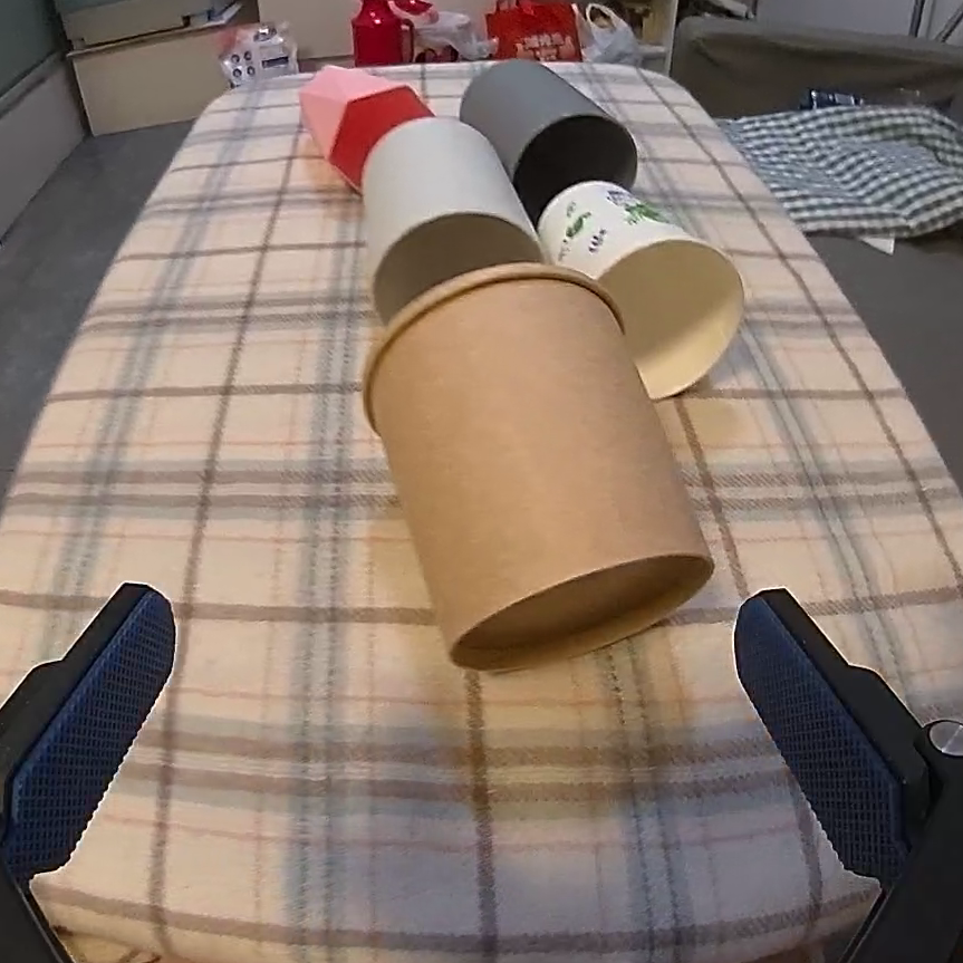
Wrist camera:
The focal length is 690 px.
At a 14 cm opening, is the brown paper cup at pixel (548, 512) too wide for the gripper fingers?
Answer: No.
The brown paper cup at pixel (548, 512) is staying where it is; to get the smooth white cylinder cup at pixel (443, 210) there, must it go farther from the camera or closer to it?
Answer: Closer.
